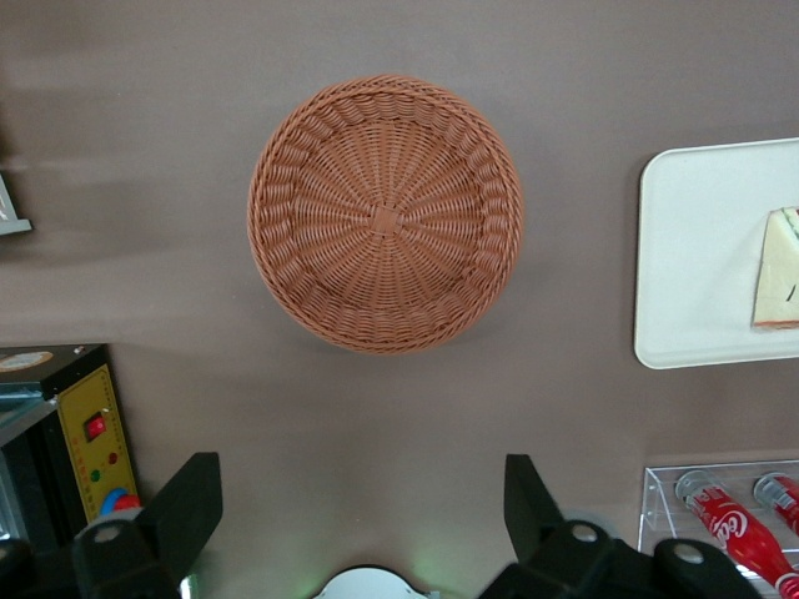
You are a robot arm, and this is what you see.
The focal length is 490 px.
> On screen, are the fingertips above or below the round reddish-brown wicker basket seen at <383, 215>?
Below
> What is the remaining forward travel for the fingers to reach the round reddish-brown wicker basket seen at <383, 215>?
Approximately 414 mm
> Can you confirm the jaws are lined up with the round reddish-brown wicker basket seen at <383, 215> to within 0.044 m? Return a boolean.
False
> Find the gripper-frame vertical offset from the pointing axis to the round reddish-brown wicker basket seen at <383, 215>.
Up 89 mm
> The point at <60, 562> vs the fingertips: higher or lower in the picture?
Lower
